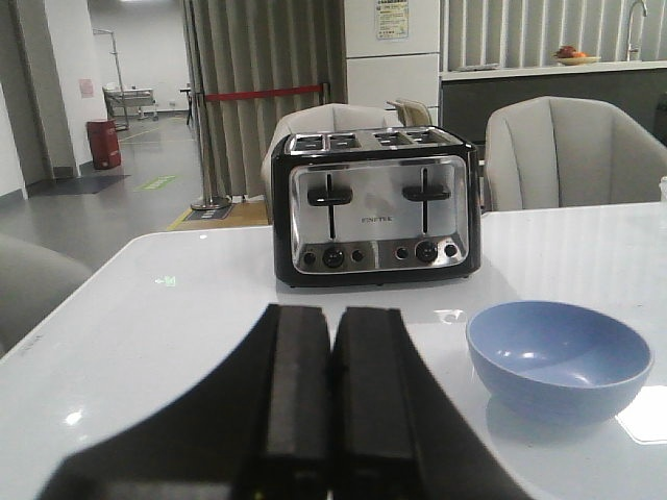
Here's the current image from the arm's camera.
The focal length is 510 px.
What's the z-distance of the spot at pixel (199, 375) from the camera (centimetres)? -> 48.3 cm
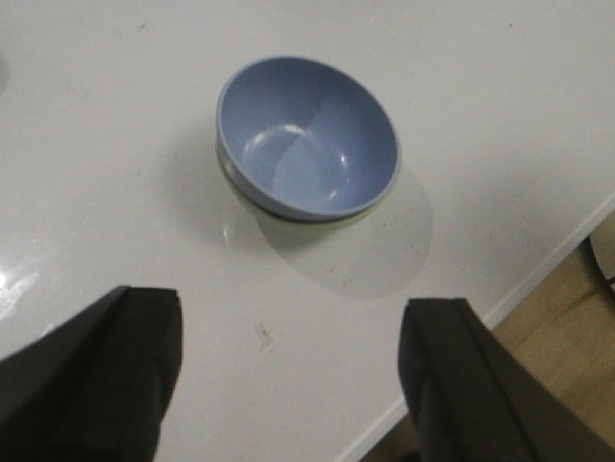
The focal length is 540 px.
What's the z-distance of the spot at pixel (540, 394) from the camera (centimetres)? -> 8.5 cm
